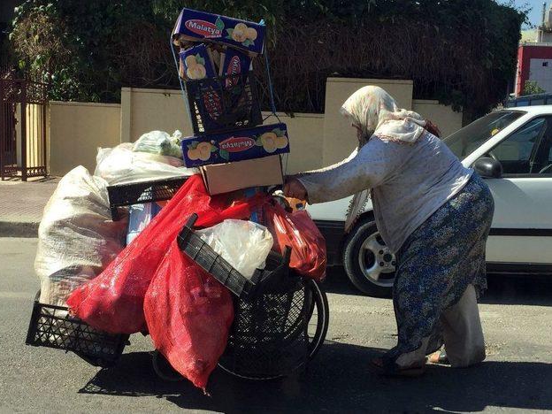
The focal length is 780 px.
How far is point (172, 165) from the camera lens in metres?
4.49

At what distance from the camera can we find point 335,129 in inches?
477

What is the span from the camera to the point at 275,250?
3.97m

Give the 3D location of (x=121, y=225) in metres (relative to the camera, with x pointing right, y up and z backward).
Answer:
(-0.88, -0.10, -4.43)

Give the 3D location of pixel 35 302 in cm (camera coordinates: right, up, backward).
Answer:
(-127, -50, -409)

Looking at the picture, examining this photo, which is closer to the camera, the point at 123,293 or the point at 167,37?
the point at 123,293

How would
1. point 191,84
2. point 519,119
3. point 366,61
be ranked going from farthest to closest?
point 366,61 > point 519,119 > point 191,84

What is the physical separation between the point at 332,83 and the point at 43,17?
4.73 meters

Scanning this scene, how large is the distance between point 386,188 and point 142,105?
8.75 metres

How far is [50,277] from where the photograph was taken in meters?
4.20

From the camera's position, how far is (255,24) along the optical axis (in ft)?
13.0

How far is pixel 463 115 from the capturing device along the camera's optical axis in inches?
478

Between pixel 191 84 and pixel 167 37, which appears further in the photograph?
pixel 167 37

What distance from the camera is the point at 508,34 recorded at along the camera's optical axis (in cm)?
1243

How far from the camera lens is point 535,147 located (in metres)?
6.29

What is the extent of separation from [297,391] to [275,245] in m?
0.86

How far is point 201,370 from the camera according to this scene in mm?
3709

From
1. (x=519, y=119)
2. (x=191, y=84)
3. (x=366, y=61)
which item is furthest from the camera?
(x=366, y=61)

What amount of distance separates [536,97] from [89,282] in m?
7.49

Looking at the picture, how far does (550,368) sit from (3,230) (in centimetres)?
645

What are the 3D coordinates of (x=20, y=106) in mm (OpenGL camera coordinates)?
(-3972, 1563, -12067)

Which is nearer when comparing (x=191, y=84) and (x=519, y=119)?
(x=191, y=84)

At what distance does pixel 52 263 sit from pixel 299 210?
141cm
